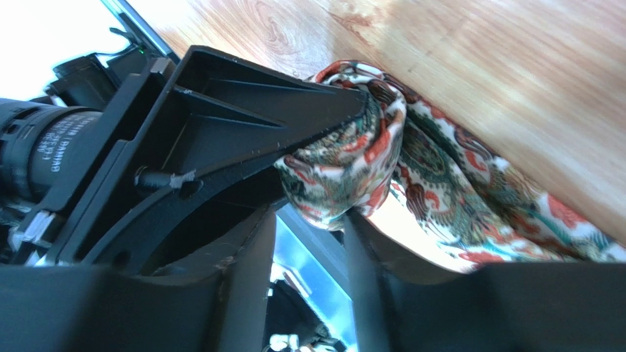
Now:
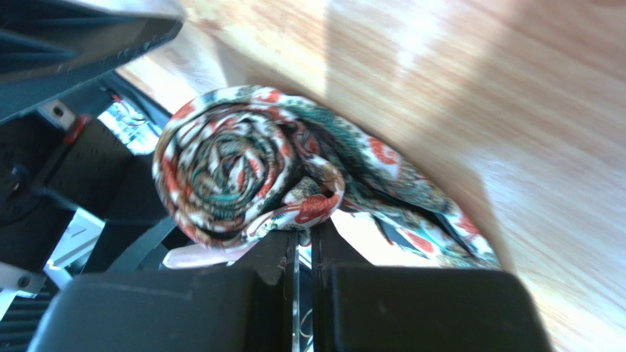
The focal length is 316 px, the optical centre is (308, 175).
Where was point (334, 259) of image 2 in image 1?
on the gripper
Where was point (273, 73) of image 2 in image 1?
[406, 73]
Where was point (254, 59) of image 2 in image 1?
[390, 58]
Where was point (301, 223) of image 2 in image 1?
moved
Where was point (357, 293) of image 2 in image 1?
on the gripper
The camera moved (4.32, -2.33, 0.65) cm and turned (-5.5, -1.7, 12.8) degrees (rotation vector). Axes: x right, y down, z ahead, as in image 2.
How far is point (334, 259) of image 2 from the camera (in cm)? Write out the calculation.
Match in image 1: it moves with the camera, so can't triangulate
Estimated depth ≈ 8.3 cm
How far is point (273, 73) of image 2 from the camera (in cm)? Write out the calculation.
Match in image 1: (406, 73)
Lens distortion: small
Without the rotation = (406, 73) rotated by (5.5, 1.7, -12.8) degrees = (391, 16)
Disparity in x = 391 - 273 = 118 px
Pixels from centre = 391 - 308 = 83 px
Depth = (focal length * move right - pixels from centre * move ahead) / disparity = (316 * 4.32 - 83 * 0.65) / 118 = (1365.12 - 53.95) / 118 = 1311.17 / 118 = 11.1 cm
